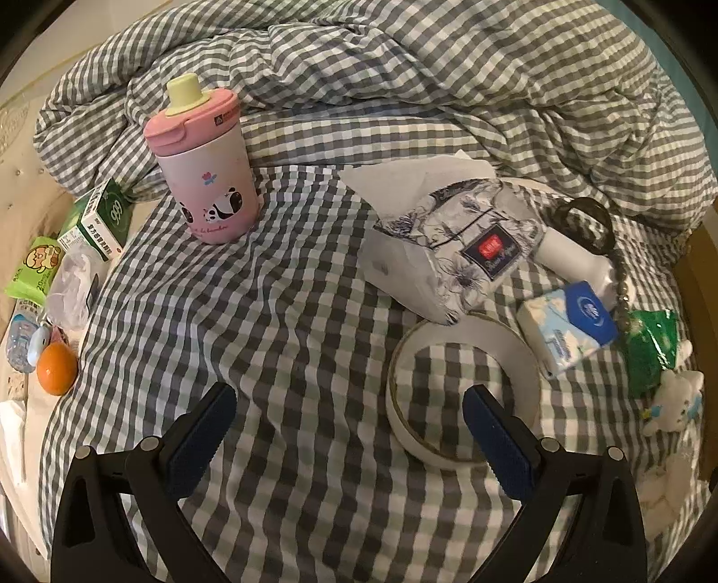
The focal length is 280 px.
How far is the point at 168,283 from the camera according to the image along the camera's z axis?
205 mm

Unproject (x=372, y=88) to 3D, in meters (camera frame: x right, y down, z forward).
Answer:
(0.023, -0.207, 0.200)

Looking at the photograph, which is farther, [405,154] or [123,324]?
[405,154]

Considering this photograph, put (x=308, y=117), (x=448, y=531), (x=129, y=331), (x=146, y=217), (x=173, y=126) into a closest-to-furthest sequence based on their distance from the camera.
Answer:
(x=448, y=531)
(x=173, y=126)
(x=129, y=331)
(x=308, y=117)
(x=146, y=217)

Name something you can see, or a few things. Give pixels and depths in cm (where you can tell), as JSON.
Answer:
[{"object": "tissue pack", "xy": [452, 250], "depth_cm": 14.2}, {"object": "tape ring", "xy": [462, 391]}]

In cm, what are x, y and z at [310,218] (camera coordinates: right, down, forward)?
(-3.4, -8.0, 23.9)

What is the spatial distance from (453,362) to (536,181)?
0.892 feet

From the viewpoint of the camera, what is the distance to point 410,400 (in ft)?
0.467

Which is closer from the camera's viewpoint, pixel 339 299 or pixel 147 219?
pixel 339 299

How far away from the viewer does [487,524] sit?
9.7 centimetres

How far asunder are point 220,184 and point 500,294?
236 millimetres

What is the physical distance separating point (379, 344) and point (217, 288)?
129mm

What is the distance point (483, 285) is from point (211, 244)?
0.237m

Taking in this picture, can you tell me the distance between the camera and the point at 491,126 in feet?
0.734

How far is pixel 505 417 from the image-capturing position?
0.076 metres

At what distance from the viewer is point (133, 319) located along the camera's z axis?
18.6cm

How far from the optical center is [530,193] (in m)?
0.237

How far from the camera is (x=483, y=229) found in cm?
14.8
